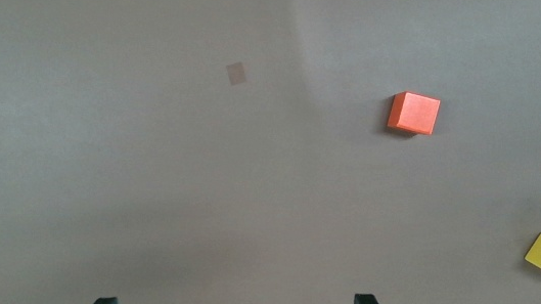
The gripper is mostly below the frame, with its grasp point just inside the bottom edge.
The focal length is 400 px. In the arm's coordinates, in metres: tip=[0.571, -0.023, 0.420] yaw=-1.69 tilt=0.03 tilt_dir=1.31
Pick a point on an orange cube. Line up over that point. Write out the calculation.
Orange cube: pixel (414, 112)
Where the gripper would land: (265, 170)
Gap right in the image ≈ 0.207 m
Gap up in the image ≈ 0.081 m
Image right, in the arm's axes = (cos(yaw), sin(yaw)) = (cos(-1.69), sin(-1.69)) = (-0.119, -0.993)
Image up, in the arm's axes = (-sin(yaw), cos(yaw)) = (0.993, -0.119)
Move = gap right · image right + gap up · image up = 0.207 · (-0.119, -0.993) + 0.081 · (0.993, -0.119) = (0.056, -0.215) m
Goal = tip + move = (0.571, -0.023) + (0.056, -0.215) = (0.627, -0.238) m
Distance to move = √(0.056² + (-0.215)²) = 0.222 m
Lined up before moving (within 0.02 m)? 0.222 ≥ 0.02, so no
